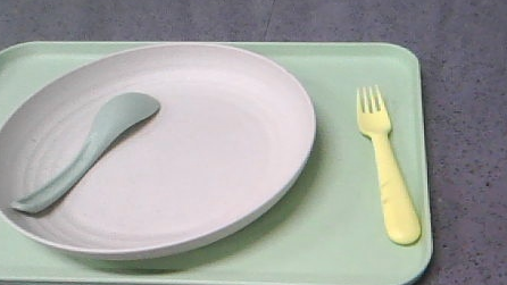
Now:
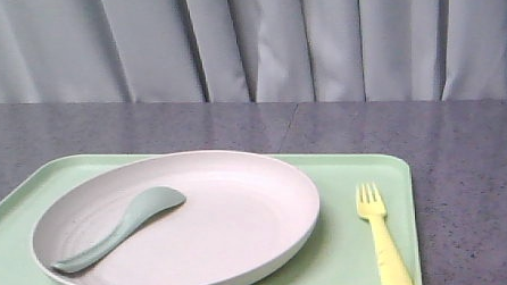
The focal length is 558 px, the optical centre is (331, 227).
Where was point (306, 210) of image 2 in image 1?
[301, 129]
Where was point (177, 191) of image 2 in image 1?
[151, 97]
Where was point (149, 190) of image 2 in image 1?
[117, 97]
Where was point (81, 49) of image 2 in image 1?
out of view
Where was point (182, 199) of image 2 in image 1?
[156, 107]
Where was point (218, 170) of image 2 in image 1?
[196, 67]
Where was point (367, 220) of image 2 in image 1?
[370, 138]
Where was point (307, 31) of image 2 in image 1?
out of view
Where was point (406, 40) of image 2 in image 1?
out of view
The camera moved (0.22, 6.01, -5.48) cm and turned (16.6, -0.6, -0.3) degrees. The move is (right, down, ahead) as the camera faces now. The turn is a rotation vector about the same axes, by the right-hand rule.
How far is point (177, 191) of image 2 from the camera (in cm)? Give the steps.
Same point in image 1: (151, 97)
Lens distortion: small
Without the rotation = (151, 97) rotated by (-16.6, 0.6, 0.3) degrees = (162, 260)
Shift in y = 260 - 191 = 69 px
Pixels from centre = 260 - 227 = 33 px
Depth = (focal length * move down - pixels from centre * move ahead) / shift = (558 * 6.01 - 33 * (-5.48)) / 69 = (3353.58 - (-180.84)) / 69 = 3534.42 / 69 = 51.2 cm
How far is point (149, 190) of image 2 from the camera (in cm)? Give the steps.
Same point in image 1: (117, 97)
Lens distortion: small
Without the rotation = (117, 97) rotated by (-16.6, 0.6, 0.3) degrees = (129, 260)
Shift in y = 260 - 190 = 70 px
Pixels from centre = 260 - 227 = 33 px
Depth = (focal length * move down - pixels from centre * move ahead) / shift = (558 * 6.01 - 33 * (-5.48)) / 70 = (3353.58 - (-180.84)) / 70 = 3534.42 / 70 = 50.5 cm
